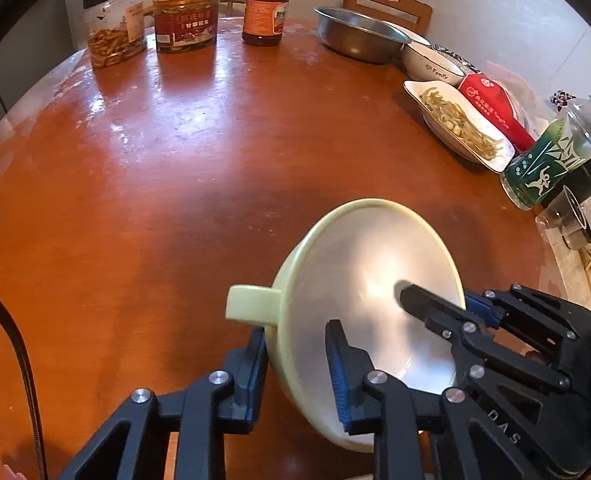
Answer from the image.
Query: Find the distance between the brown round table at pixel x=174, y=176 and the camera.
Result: 177 mm.
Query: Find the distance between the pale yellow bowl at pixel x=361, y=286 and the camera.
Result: 144 mm.
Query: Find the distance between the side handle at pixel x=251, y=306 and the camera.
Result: 86 mm.
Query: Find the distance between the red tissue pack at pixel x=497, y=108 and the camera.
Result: 268 mm.
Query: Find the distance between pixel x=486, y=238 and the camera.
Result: 212 mm.
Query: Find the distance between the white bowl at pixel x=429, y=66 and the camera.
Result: 296 mm.
